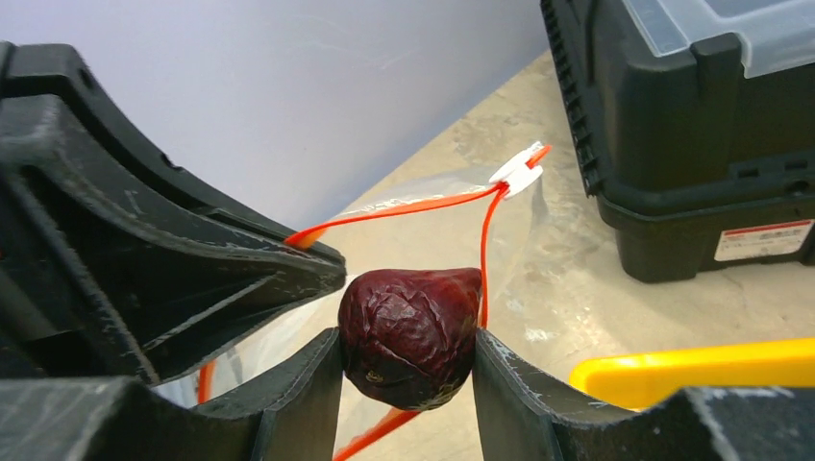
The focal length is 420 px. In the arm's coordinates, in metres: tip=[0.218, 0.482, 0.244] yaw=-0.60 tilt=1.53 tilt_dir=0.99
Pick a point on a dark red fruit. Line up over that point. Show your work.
Dark red fruit: pixel (408, 309)
Going straight down, the gripper lands at: (408, 338)
Offset right in the image: about 0.008 m
Offset up in the image: about -0.005 m (as if seen from straight overhead; perspective puts the point's pixel above the landing spot)
Image right, in the arm's axes = (cos(yaw), sin(yaw)) = (cos(-0.60), sin(-0.60)) = (0.825, -0.565)
Image up, in the arm's axes = (-sin(yaw), cos(yaw)) = (0.565, 0.825)
Move = offset right * image right + offset up * image up = 0.008 * (0.825, -0.565) + (-0.005) * (0.565, 0.825) = (0.004, -0.009) m
Target = tip + move = (0.218, 0.482) + (0.004, -0.009) = (0.222, 0.473) m
Length of the move = sqrt(0.004^2 + (-0.009)^2) = 0.010 m
Lined up to begin with (within 0.02 m)? 0.010 < 0.02, so yes
